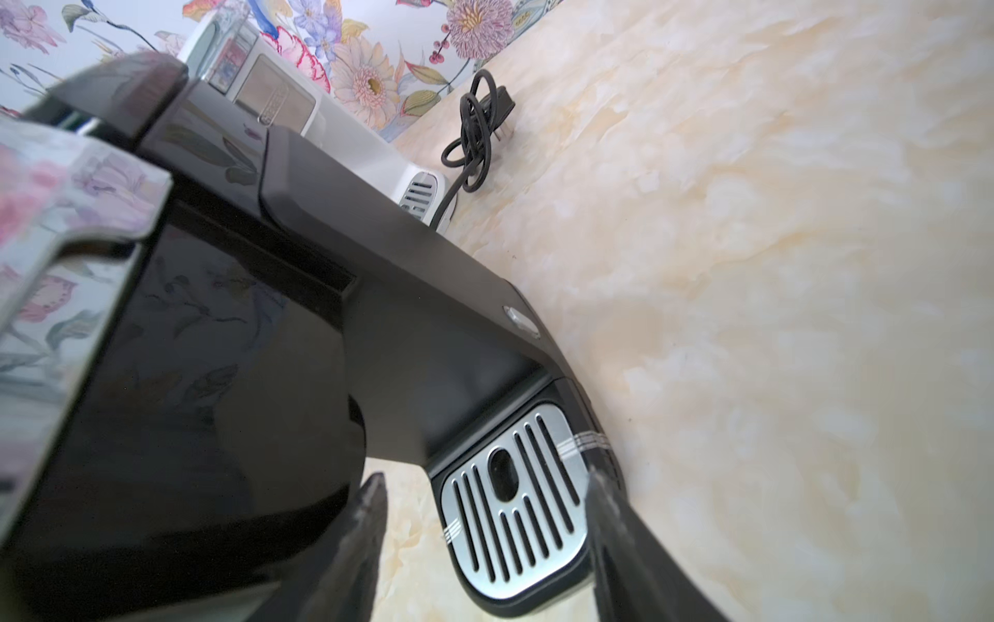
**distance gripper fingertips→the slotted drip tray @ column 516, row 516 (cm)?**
roughly 11.6 cm

